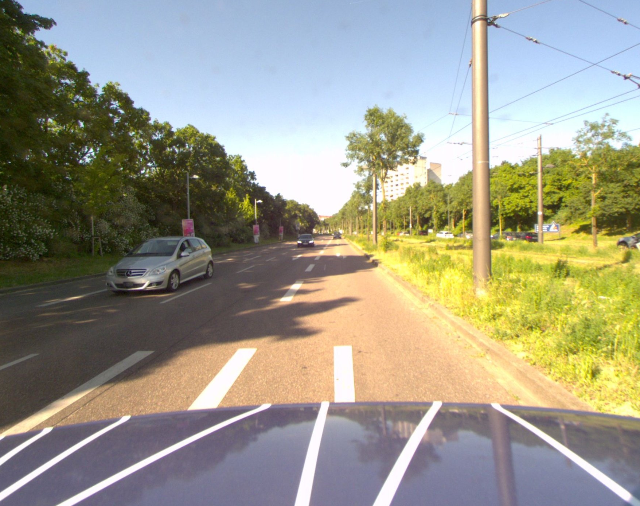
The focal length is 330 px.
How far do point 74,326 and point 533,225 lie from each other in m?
57.1

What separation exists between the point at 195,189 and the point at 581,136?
32.4m

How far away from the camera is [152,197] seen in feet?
97.5

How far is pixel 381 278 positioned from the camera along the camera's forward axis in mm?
11783

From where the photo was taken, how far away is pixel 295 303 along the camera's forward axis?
8.12 m

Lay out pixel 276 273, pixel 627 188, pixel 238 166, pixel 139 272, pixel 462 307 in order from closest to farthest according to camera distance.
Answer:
pixel 462 307
pixel 139 272
pixel 276 273
pixel 627 188
pixel 238 166

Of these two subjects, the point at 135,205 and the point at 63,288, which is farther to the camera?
the point at 135,205

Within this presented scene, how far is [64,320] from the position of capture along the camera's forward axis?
726 centimetres

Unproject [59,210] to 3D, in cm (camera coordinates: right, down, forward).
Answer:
(-1503, -247, 1932)

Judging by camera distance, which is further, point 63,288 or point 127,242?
point 127,242

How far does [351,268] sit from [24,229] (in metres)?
15.9

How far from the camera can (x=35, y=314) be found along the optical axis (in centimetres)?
798

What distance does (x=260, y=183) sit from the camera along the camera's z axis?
200ft

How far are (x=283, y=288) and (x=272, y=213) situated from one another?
51515 mm

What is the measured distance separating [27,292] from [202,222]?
28.8m

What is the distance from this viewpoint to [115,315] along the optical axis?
7.59 meters

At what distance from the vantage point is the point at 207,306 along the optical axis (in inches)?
318

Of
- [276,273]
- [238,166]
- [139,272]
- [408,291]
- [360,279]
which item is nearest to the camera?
[408,291]

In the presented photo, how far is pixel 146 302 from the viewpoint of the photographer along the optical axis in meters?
8.96

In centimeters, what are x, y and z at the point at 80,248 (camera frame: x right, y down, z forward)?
(-1420, -32, 1996)

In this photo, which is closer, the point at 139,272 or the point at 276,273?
the point at 139,272

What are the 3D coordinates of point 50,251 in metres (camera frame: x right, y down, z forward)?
(-13.24, -0.09, 16.61)

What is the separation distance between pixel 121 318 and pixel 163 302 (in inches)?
62.6
